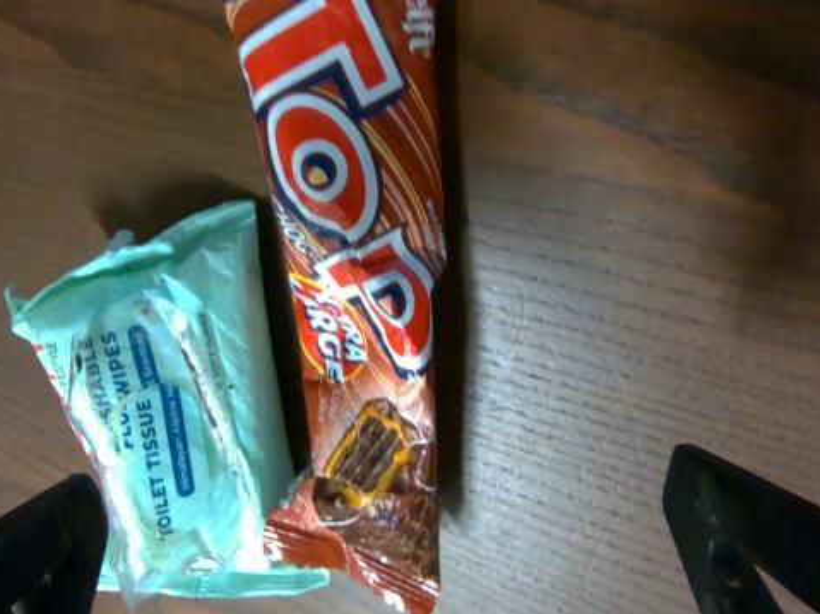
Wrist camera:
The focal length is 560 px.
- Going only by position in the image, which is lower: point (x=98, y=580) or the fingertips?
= point (x=98, y=580)
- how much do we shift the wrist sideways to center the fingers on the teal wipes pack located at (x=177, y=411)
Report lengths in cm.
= left by 5.1
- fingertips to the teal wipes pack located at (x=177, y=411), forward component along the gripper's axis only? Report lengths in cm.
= 5.1
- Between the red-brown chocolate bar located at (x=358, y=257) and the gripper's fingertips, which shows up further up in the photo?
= the red-brown chocolate bar located at (x=358, y=257)
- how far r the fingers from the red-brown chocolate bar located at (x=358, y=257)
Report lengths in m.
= 0.053
